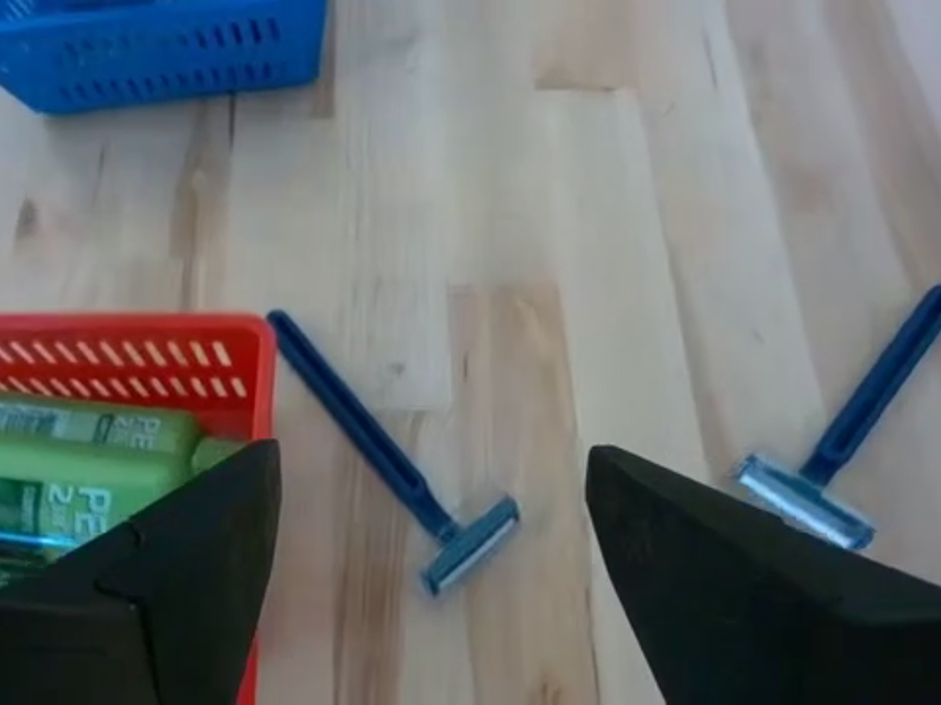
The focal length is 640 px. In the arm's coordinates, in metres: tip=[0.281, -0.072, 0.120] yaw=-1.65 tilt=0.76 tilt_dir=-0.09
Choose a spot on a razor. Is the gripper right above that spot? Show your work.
Razor: at (393, 461)
Where the gripper would land: (408, 546)
Error right in the picture: about -0.004 m
Error up in the picture: about 0.028 m
Picture right, in the arm's axes = (cos(yaw), sin(yaw)) = (cos(-1.65), sin(-1.65)) = (-0.079, -0.997)
Picture up, in the arm's axes = (-sin(yaw), cos(yaw)) = (0.997, -0.079)
Move = error right * picture right + error up * picture up = -0.004 * (-0.079, -0.997) + 0.028 * (0.997, -0.079) = (0.028, 0.002) m
New position = tip + move = (0.281, -0.072) + (0.028, 0.002) = (0.309, -0.070) m
Length of the move = sqrt(0.028^2 + 0.002^2) = 0.028 m
Lined up (within 0.02 m)? 0.028 >= 0.02, so no
